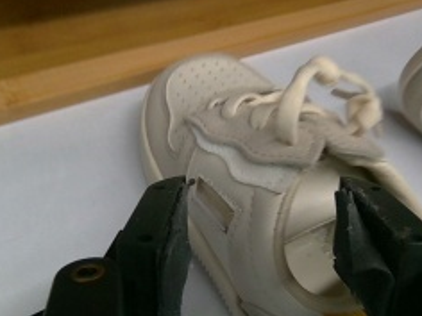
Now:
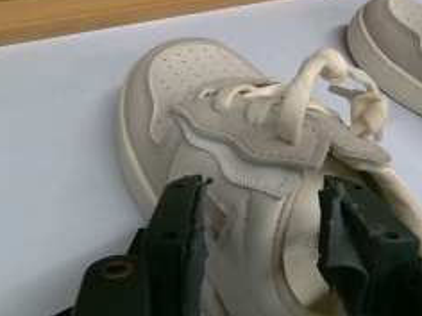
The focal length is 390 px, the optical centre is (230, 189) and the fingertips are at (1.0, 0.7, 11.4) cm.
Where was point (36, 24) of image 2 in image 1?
[114, 79]
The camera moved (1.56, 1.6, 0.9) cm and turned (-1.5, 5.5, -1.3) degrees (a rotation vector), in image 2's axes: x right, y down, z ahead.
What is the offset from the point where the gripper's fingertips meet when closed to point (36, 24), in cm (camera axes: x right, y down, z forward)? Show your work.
Same point in image 1: (114, 79)
Lens distortion: small
Corrected for the turn = (114, 79) rotated by (1.5, -5.5, 1.3) degrees = (74, 61)
Disparity in x = 74 - 36 = 38 px
Pixels from centre = 74 - 230 = -156 px
Depth = (focal length * move right - pixels from centre * move ahead) / disparity = (390 * 1.56 - (-156) * 0.9) / 38 = (608.4 - (-140.4)) / 38 = 748.8 / 38 = 19.7 cm
Right of the camera ~ -9.9 cm
Down from the camera ~ -8.5 cm
Offset = (right, down, depth) - fingertips = (-9.9, -8.5, 19.7) - (1.0, 0.7, 11.4) = (-10.9, -9.2, 8.3) cm
Would closing now pinch that exact spot? no
